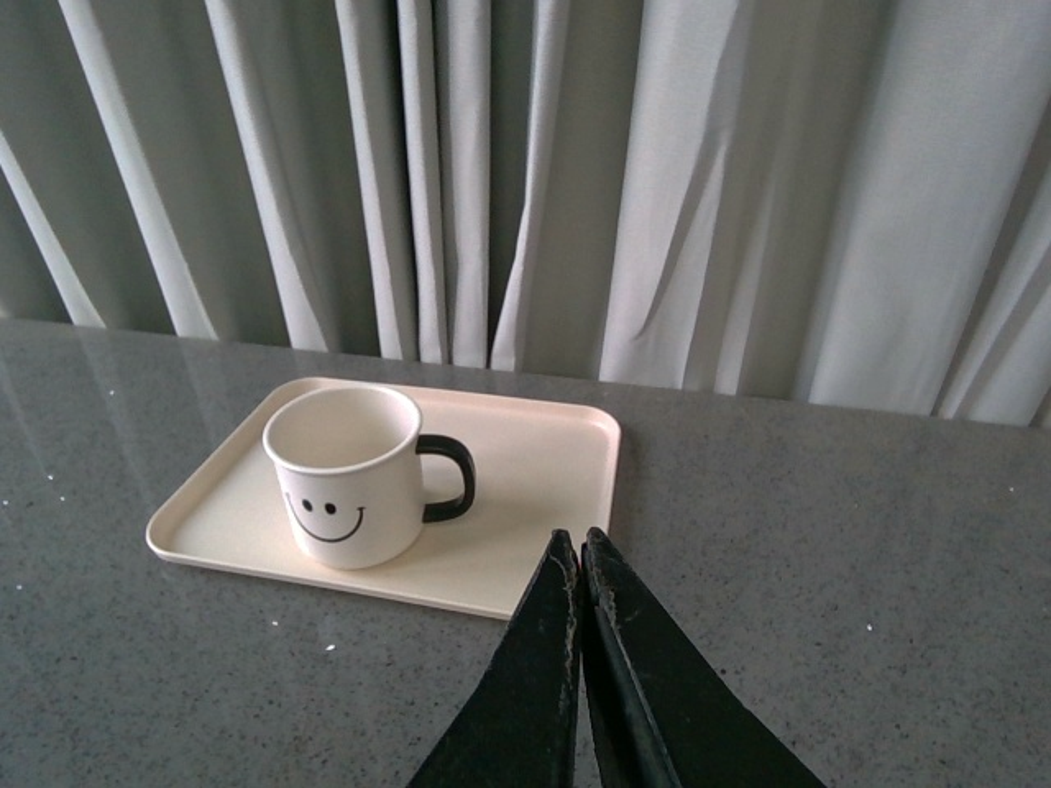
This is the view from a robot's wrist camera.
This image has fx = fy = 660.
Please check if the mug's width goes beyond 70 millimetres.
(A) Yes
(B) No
(A) Yes
